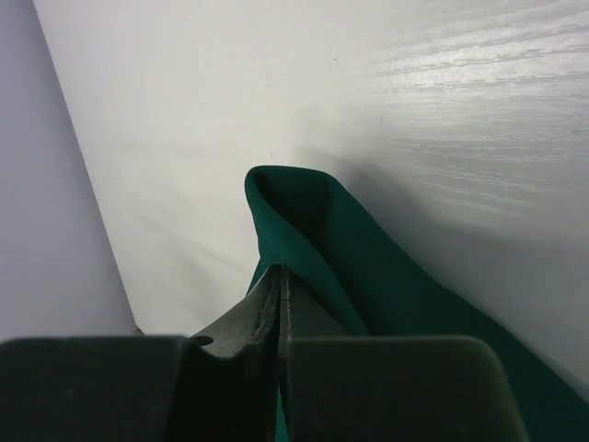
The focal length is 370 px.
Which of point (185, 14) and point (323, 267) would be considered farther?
point (185, 14)

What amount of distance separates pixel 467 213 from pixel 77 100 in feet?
1.66

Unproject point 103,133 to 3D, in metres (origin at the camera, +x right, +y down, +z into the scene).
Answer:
(-0.229, -0.108, 0.430)

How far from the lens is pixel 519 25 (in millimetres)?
98

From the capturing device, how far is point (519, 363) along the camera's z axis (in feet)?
0.41

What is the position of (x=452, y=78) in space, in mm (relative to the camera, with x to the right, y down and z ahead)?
(50, -47, 116)

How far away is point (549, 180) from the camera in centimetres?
10.5

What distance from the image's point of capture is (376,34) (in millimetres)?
130

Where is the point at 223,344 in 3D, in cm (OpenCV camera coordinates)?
(-1.4, 2.3, 7.0)

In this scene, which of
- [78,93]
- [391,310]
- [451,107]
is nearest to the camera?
[451,107]

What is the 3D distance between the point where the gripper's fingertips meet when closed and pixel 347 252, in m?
0.03

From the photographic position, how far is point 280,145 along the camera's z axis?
7.65 inches

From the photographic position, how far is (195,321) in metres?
0.39

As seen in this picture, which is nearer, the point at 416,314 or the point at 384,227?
the point at 416,314

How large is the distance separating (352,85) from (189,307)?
32.1 cm

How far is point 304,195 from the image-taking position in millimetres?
159

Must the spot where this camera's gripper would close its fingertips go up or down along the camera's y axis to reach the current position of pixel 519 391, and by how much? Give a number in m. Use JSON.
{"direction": "down", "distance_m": 0.039}

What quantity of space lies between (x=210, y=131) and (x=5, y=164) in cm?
50.0

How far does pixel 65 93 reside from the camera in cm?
50.1

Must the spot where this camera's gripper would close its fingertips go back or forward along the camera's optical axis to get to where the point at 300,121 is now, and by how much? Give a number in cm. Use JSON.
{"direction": "forward", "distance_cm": 2.7}

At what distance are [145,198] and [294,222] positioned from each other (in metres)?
0.28

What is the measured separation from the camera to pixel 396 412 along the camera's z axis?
0.03 meters

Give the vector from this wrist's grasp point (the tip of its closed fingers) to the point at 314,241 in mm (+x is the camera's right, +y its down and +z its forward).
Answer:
(13, -11, 12)

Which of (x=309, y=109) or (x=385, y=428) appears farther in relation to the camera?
(x=309, y=109)

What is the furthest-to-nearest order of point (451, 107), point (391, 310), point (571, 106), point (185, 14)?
point (185, 14), point (391, 310), point (451, 107), point (571, 106)

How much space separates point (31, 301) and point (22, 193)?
188mm
